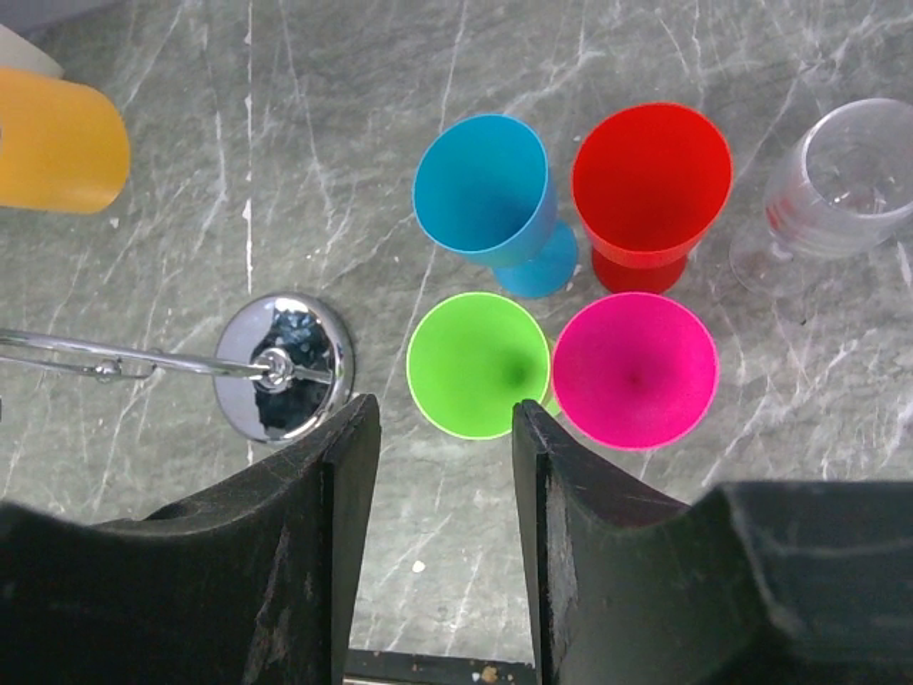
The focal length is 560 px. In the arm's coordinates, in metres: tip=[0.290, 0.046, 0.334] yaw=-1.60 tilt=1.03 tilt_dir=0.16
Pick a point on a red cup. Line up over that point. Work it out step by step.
Red cup: pixel (651, 177)
Going straight down, the gripper lands at: (584, 405)
Offset right in the picture ~ 0.056 m
Offset up in the picture ~ 0.143 m
Picture right, in the arm's axes = (cos(yaw), sin(yaw)) = (cos(-1.60), sin(-1.60)) = (-0.029, -1.000)
Picture up, in the arm's axes = (-sin(yaw), cos(yaw)) = (1.000, -0.029)
Move = offset right * picture right + offset up * picture up = 0.056 * (-0.029, -1.000) + 0.143 * (1.000, -0.029) = (0.141, -0.060) m
Target = tip + move = (0.290, 0.046) + (0.141, -0.060) = (0.431, -0.014) m
Distance to move = sqrt(0.141**2 + (-0.060)**2) = 0.153 m
Lined up already (within 0.02 m)? 0.153 >= 0.02, so no
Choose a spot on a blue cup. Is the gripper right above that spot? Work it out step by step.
Blue cup: pixel (482, 191)
Going straight down, the gripper lands at: (584, 405)
Offset right in the picture ~ -0.056 m
Offset up in the picture ~ 0.147 m
Picture right, in the arm's axes = (cos(yaw), sin(yaw)) = (cos(-1.60), sin(-1.60)) = (-0.029, -1.000)
Picture up, in the arm's axes = (-sin(yaw), cos(yaw)) = (1.000, -0.029)
Move = offset right * picture right + offset up * picture up = -0.056 * (-0.029, -1.000) + 0.147 * (1.000, -0.029) = (0.149, 0.052) m
Target = tip + move = (0.290, 0.046) + (0.149, 0.052) = (0.439, 0.098) m
Distance to move = sqrt(0.149**2 + 0.052**2) = 0.158 m
Lined up (within 0.02 m)? 0.158 >= 0.02, so no
